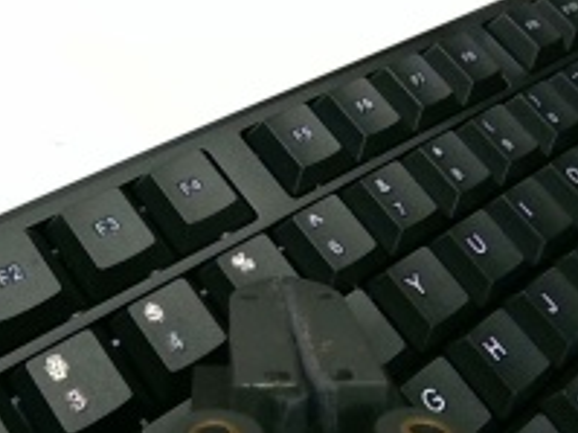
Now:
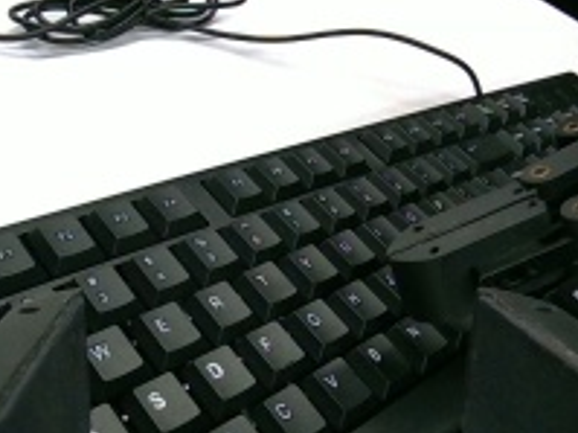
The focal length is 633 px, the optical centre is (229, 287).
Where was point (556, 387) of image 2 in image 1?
on the gripper
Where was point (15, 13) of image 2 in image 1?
out of view
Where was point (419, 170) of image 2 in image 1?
out of view
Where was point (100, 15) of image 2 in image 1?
out of view
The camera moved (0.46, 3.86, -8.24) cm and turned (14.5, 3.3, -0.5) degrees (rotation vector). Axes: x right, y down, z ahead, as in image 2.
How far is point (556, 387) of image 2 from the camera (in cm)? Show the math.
In image 1: it moves with the camera, so can't triangulate
Depth: about 7.0 cm
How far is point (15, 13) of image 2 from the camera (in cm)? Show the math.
In image 1: out of view, so can't triangulate
Depth: about 28.5 cm
